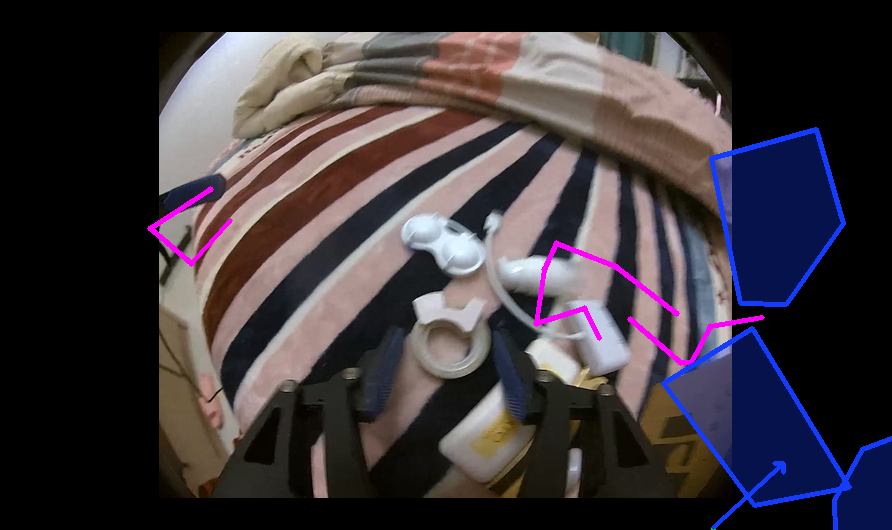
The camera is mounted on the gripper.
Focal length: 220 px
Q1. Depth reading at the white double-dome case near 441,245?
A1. ~5.8 inches

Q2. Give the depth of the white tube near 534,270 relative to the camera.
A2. ~5.1 inches

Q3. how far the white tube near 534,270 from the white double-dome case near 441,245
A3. ~2.5 inches

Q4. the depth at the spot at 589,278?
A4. ~5.7 inches

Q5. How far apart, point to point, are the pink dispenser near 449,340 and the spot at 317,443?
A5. ~4.2 inches

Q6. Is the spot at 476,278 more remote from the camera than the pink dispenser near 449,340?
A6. Yes

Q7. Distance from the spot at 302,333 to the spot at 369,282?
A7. ~2.3 inches

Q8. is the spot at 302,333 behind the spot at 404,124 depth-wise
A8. No

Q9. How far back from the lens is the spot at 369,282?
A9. ~5.6 inches

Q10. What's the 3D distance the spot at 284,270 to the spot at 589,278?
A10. ~9.5 inches

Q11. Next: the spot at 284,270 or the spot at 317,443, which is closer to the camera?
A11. The spot at 317,443

